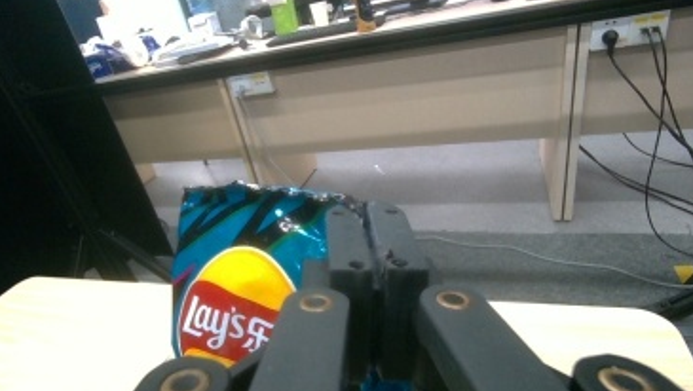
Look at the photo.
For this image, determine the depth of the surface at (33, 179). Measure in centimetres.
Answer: About 131.3 centimetres.
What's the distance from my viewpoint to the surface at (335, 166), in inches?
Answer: About 89.4 inches.
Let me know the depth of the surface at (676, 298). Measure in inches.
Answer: About 41.7 inches.
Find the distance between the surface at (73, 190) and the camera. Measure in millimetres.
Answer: About 1337 millimetres.
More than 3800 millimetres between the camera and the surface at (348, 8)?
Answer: No.
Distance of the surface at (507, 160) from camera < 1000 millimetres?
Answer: No.
